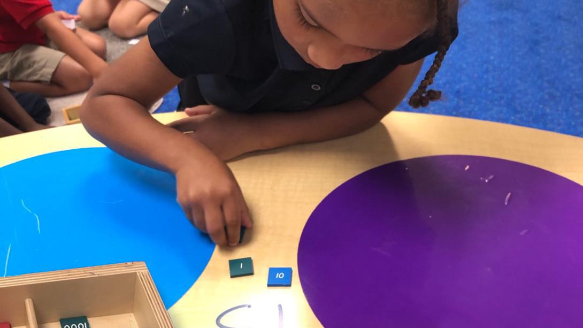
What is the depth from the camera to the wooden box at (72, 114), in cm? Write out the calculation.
Opposite edges: (71, 106), (71, 124)
True size parallel to the image plane ~ 3.4 cm
Size in pixels = 124 - 106 = 18 px
Focal length ~ 550 px
Distance from the camera = focal length * true size / size in pixels = 550 * 3.4 / 18 = 103.9 cm
